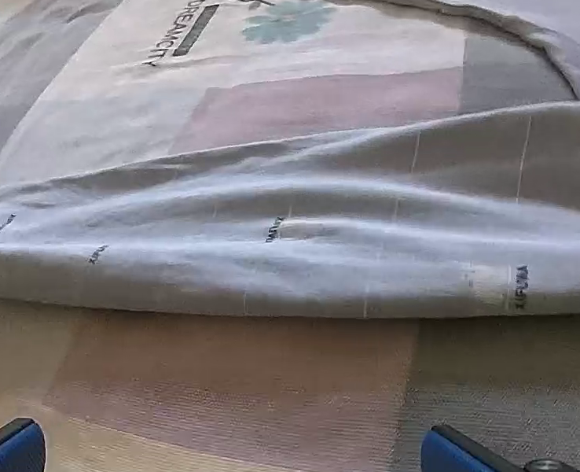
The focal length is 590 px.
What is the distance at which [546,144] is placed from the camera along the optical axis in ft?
0.812

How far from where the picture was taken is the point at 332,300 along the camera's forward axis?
9.20 inches

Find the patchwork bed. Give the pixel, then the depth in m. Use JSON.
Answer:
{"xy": [255, 404], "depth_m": 0.226}

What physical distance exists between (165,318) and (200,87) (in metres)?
0.187

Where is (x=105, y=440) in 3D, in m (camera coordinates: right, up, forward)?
(-0.080, -0.089, 0.235)

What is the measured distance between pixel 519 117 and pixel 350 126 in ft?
0.314

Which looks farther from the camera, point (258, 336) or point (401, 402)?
point (258, 336)

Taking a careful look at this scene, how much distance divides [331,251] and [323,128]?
0.096m

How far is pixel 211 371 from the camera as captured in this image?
0.793 ft

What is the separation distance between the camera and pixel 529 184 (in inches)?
9.70

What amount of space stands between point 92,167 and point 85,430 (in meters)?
0.186

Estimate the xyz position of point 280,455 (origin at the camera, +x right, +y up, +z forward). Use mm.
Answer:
(-3, -82, 210)

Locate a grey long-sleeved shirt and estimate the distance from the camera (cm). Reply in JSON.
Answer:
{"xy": [491, 191], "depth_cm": 25.2}

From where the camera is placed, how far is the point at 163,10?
0.495m

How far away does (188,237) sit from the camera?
291 mm

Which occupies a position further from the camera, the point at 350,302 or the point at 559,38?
the point at 559,38

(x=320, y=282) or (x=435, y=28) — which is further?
(x=435, y=28)

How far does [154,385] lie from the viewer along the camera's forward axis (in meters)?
0.246

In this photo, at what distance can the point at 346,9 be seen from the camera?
40.4 centimetres
